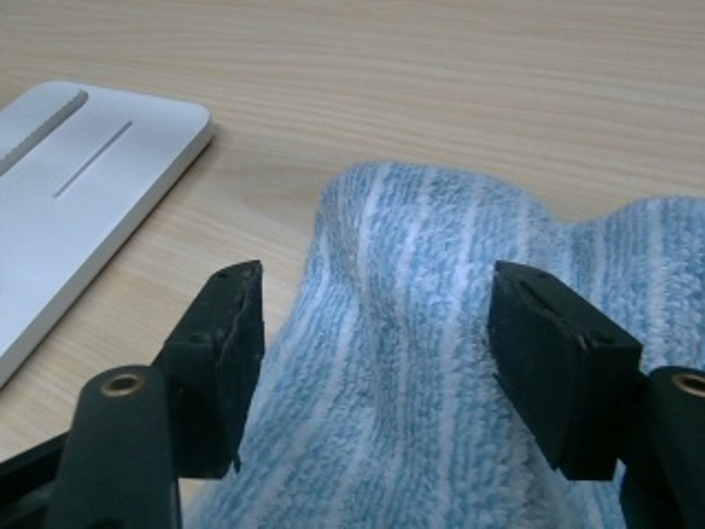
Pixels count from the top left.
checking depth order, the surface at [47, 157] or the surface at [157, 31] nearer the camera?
Between the surface at [47, 157] and the surface at [157, 31], the lens is nearest to the surface at [47, 157].

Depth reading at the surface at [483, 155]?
Relative to the camera, the surface at [483, 155] sits at a depth of 21.1 centimeters.

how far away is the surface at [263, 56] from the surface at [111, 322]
The straight-line distance between the surface at [111, 322] and the surface at [263, 56] is 19.5 centimeters.

